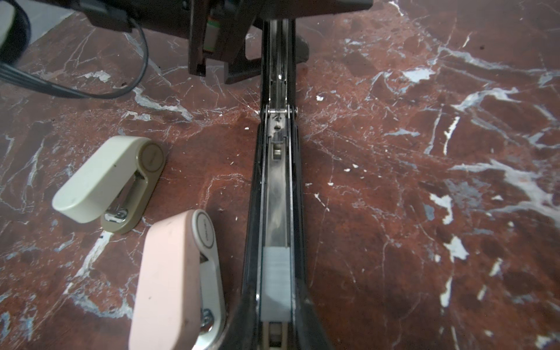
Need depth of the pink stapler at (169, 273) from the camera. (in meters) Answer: 0.088 metres.
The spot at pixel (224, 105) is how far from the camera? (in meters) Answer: 0.181 metres.
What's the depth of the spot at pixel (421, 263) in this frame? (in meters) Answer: 0.104 metres.
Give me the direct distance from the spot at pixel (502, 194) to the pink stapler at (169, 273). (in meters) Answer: 0.179 metres.
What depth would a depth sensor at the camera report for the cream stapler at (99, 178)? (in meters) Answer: 0.119 metres.
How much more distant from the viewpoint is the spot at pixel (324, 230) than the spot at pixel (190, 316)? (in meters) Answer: 0.037 metres.
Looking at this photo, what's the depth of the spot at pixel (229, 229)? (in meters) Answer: 0.130 metres.
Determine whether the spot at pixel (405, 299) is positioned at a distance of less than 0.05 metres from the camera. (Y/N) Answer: N.
